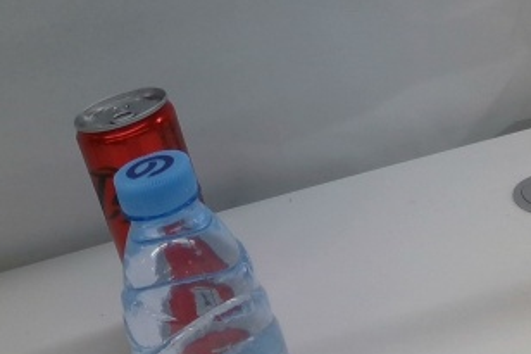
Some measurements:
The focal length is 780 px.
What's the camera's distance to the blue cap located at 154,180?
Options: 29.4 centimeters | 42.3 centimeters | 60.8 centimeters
29.4 centimeters
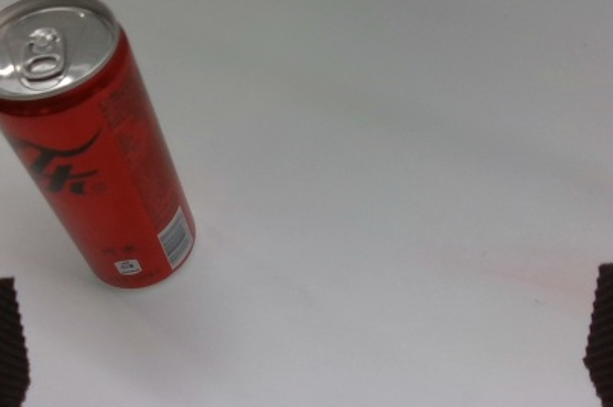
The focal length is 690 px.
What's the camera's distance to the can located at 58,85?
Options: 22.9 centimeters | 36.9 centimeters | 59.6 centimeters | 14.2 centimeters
22.9 centimeters
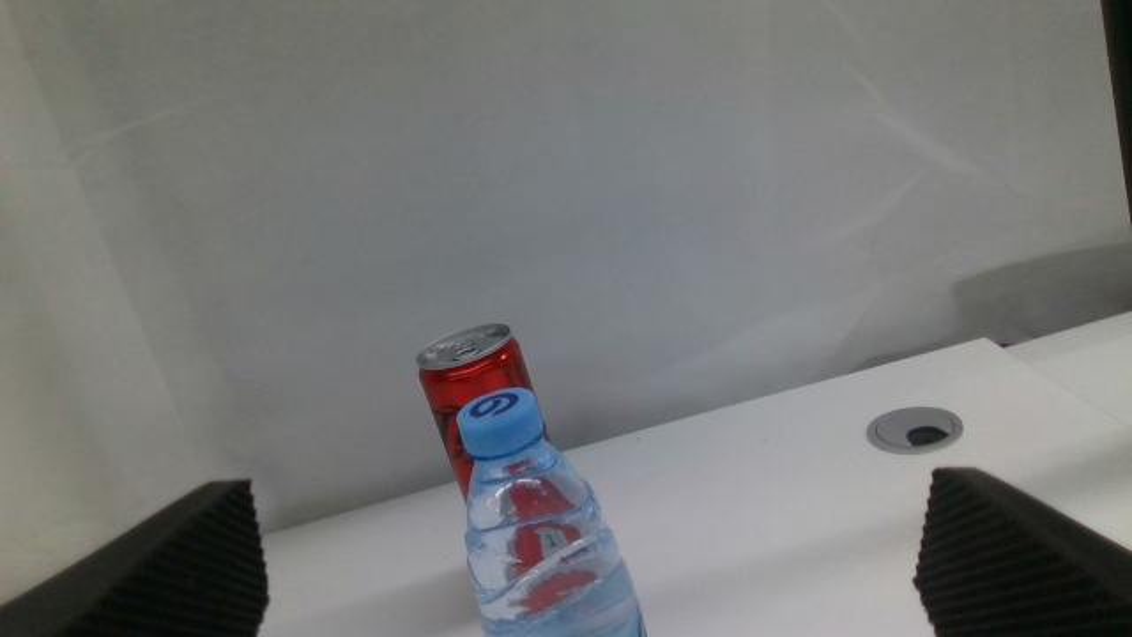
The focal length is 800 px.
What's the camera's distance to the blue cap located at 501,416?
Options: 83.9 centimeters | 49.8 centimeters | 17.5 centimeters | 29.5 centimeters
29.5 centimeters
